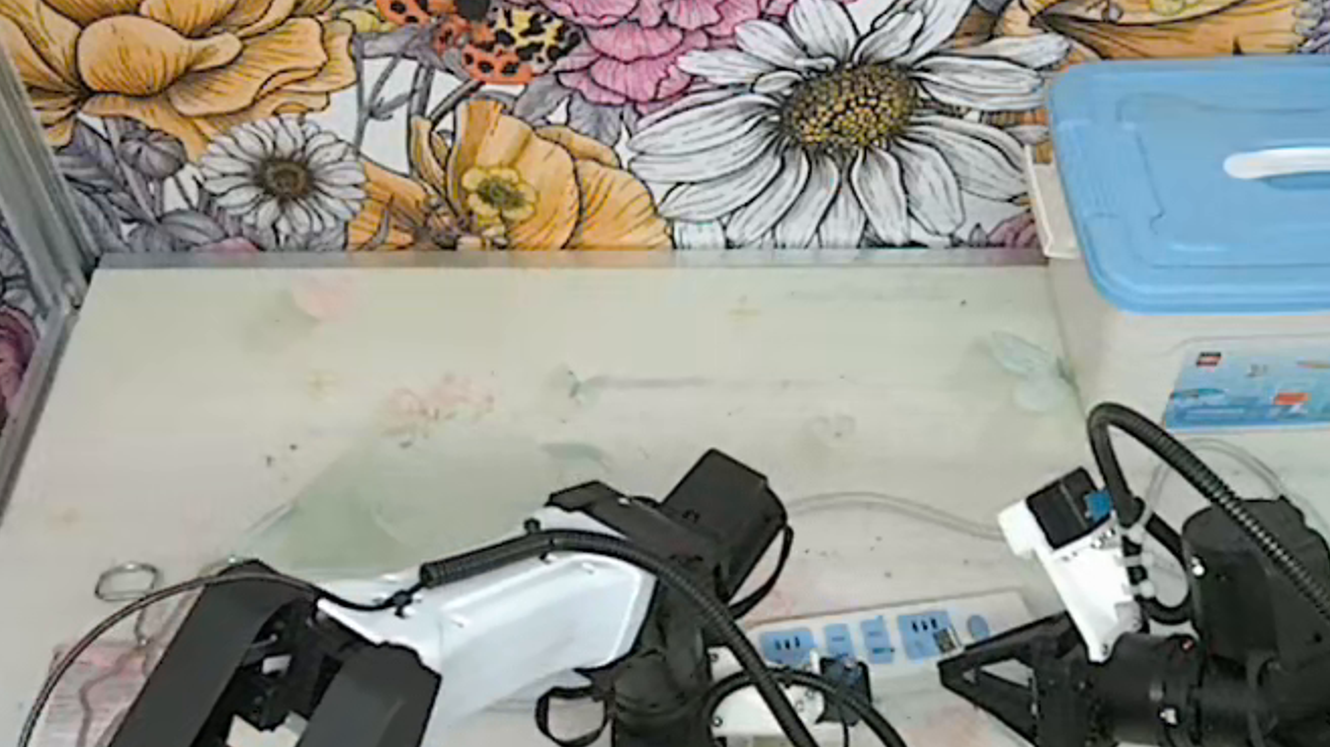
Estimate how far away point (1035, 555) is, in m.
0.795
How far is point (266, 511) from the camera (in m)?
1.086
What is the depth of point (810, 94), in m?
1.171
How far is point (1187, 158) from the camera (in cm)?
105.9
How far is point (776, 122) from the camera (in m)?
1.185
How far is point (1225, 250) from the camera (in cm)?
100.6
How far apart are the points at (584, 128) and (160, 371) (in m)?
0.371
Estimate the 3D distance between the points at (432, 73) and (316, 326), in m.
0.217
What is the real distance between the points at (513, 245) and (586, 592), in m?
0.662
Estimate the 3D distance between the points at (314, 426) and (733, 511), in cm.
45.9
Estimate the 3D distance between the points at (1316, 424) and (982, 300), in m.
0.270
